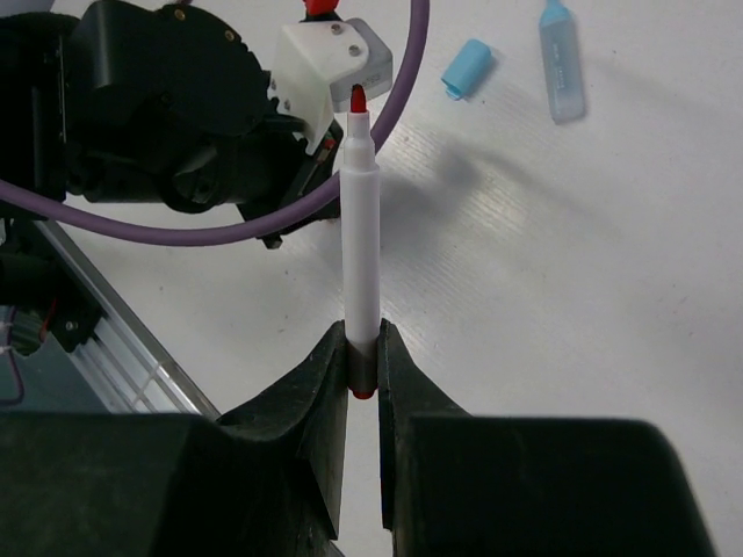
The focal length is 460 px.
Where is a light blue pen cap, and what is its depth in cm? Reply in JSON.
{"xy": [473, 60], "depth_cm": 36.2}
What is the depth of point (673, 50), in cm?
32.3
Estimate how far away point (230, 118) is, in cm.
19.5
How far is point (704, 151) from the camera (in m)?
0.312
